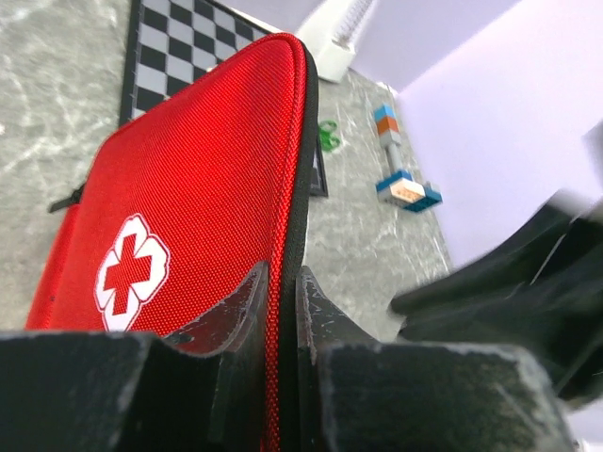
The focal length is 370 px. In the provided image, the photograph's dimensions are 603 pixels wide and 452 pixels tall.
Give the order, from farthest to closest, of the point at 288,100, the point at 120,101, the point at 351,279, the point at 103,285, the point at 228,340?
the point at 351,279 → the point at 120,101 → the point at 103,285 → the point at 288,100 → the point at 228,340

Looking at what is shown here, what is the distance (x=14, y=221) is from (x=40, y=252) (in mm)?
36

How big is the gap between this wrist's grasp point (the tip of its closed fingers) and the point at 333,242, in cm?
45.1

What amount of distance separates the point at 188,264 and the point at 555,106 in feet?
2.598

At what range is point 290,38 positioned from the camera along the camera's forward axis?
7.34 inches

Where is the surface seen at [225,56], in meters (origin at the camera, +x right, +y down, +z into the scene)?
(-0.114, -0.264, 0.562)

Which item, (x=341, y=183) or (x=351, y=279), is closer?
(x=351, y=279)

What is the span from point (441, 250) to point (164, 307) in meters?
0.734

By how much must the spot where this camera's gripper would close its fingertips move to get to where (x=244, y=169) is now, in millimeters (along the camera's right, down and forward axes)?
(-20, -45, 21)

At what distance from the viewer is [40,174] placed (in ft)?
1.195

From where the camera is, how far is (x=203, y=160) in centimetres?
19.1

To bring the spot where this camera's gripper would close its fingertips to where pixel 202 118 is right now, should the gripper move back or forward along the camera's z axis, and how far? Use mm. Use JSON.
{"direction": "forward", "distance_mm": 55}

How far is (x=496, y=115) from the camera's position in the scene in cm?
77.9

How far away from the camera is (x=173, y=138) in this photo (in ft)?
0.703

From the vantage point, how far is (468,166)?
820 mm

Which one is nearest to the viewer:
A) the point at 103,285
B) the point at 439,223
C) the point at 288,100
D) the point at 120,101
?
the point at 288,100

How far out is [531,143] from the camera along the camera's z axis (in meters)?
0.725

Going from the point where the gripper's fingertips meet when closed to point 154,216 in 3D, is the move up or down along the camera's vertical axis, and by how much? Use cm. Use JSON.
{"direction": "up", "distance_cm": 2.4}

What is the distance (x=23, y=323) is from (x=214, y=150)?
0.859 feet

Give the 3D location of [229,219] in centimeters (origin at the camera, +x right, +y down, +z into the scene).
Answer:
(-3.2, -0.4, 16.6)

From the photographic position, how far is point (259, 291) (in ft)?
0.364

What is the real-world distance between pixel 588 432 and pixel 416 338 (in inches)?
28.88

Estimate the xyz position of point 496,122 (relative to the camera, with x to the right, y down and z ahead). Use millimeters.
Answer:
(417, -225, 778)

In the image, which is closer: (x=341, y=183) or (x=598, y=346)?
(x=598, y=346)

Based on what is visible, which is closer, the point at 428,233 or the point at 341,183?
the point at 341,183

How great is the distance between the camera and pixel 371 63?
2.810 ft

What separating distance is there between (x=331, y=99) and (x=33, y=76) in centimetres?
50.5
